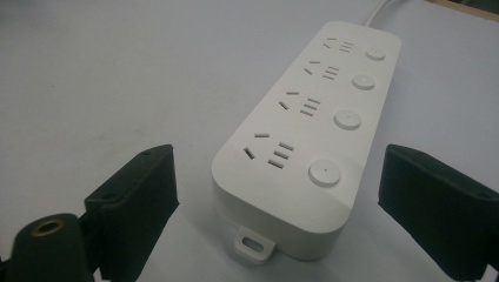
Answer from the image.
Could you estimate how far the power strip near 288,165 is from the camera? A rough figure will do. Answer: 12 cm
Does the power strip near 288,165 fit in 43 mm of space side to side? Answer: no
